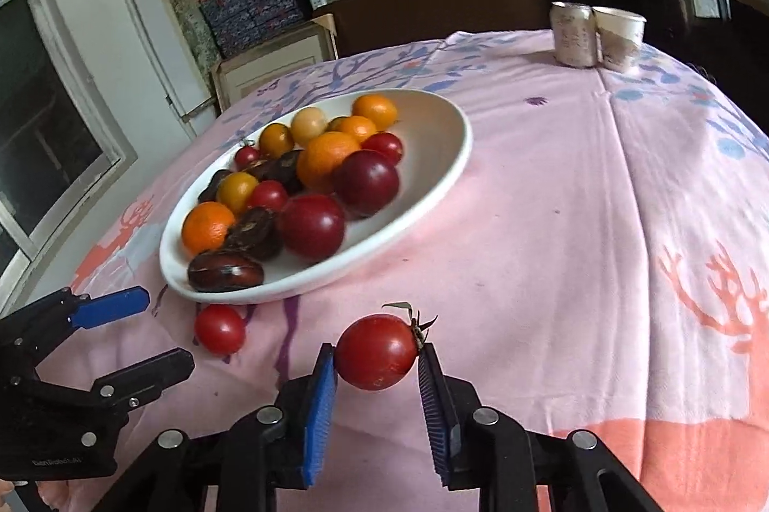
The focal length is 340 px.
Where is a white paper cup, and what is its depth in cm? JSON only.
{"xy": [625, 47], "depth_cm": 26.2}
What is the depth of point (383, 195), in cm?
19.5
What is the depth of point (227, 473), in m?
0.054
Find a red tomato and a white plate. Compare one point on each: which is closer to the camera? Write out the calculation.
Red tomato: at (377, 350), depth ≈ 11.0 cm
White plate: at (435, 133), depth ≈ 23.7 cm
Compare the depths: 11.0 < 23.7
Answer: red tomato
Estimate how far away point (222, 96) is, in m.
1.295
